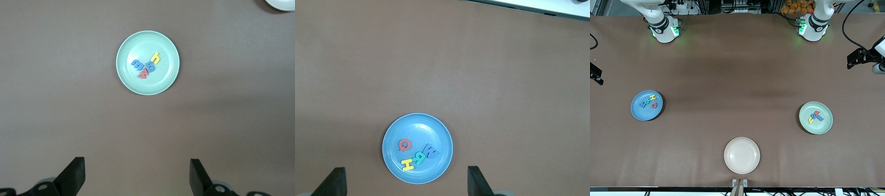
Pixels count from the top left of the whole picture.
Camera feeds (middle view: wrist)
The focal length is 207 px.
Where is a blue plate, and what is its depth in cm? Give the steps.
Location: (417, 123)
Endpoints: (382, 148), (453, 148)
Span in the image = 453 − 382 = 71 px
True span ≈ 19.9 cm
Depth = focal length × true span / span in the image = 207 × 19.9 / 71 = 58.0 cm
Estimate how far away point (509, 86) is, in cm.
61.6
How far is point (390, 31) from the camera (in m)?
0.62
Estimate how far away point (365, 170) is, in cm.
58.9
